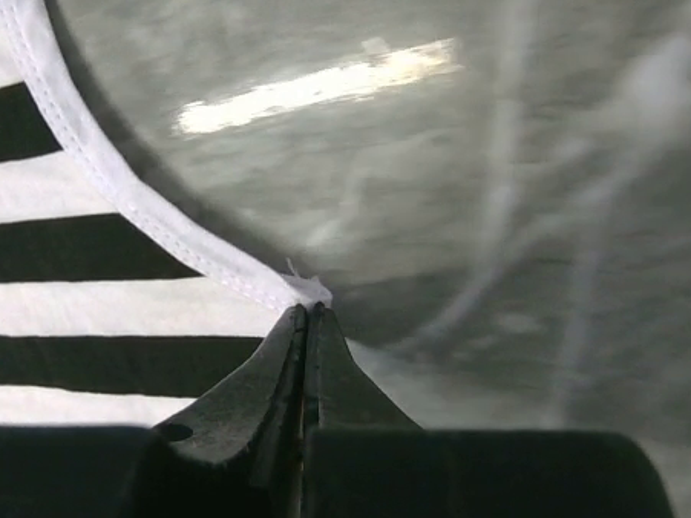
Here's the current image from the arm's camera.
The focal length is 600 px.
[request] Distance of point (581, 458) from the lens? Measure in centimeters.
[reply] 3.3 cm
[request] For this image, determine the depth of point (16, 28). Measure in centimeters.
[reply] 15.4 cm
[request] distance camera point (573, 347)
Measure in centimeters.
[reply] 13.4 cm
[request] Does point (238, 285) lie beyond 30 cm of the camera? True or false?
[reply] false
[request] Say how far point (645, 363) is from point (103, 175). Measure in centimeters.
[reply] 14.0 cm
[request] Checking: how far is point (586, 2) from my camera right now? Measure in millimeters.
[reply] 112 mm
